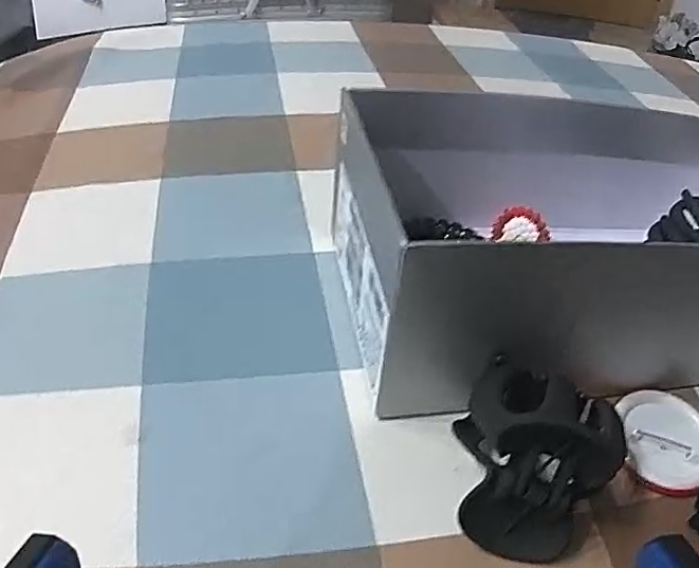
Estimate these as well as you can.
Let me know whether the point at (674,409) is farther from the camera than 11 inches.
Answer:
Nope.
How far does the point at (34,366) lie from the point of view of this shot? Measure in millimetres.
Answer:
Close to 199 millimetres.
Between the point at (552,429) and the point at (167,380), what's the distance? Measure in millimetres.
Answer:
My estimate is 118 millimetres.
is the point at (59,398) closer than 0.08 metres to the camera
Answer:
Nope.
